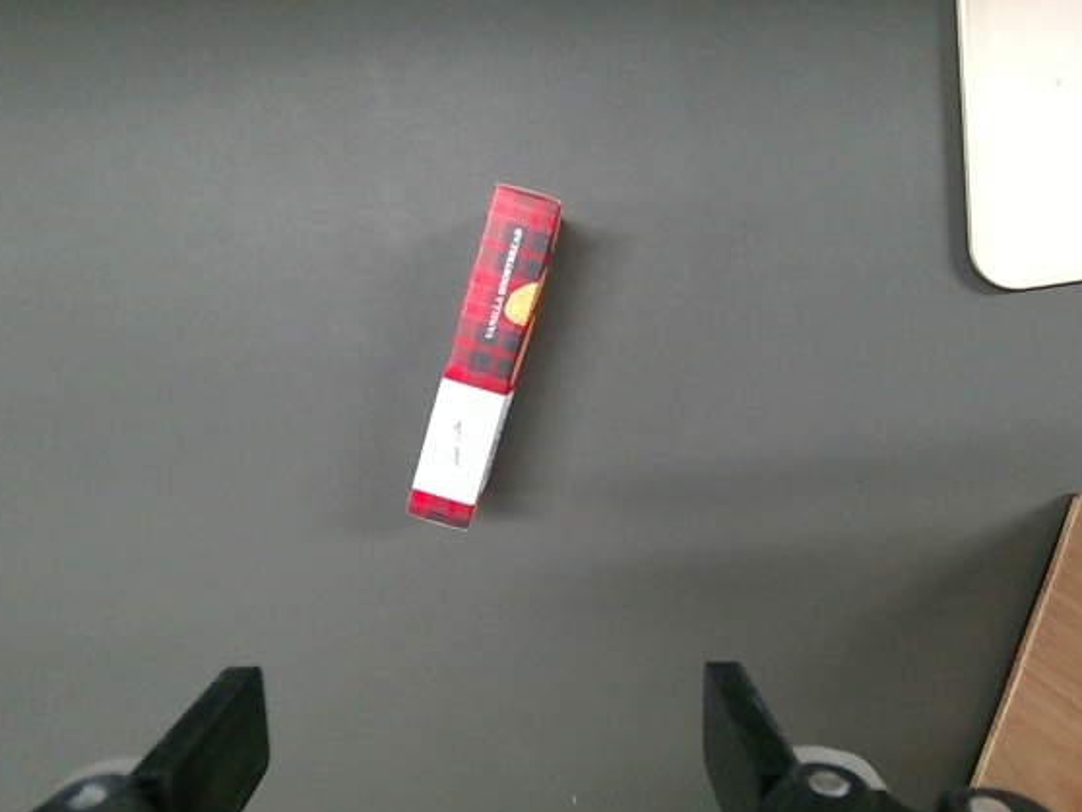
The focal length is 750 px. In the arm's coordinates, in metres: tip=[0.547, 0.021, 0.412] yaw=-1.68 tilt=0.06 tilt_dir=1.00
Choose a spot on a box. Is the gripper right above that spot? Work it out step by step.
Box: pixel (522, 219)
Going straight down, the gripper lands at: (542, 421)
Offset right in the image ≈ -0.007 m
Offset up in the image ≈ 0.134 m
Image right, in the arm's axes = (cos(yaw), sin(yaw)) = (cos(-1.68), sin(-1.68)) = (-0.109, -0.994)
Image up, in the arm's axes = (-sin(yaw), cos(yaw)) = (0.994, -0.109)
Move = offset right × image right + offset up × image up = -0.007 × (-0.109, -0.994) + 0.134 × (0.994, -0.109) = (0.134, -0.008) m
New position = tip + move = (0.547, 0.021) + (0.134, -0.008) = (0.681, 0.013) m
Length of the move = √(0.134² + (-0.008)²) = 0.134 m
Lined up (within 0.02 m)? 0.134 ≥ 0.02, so no
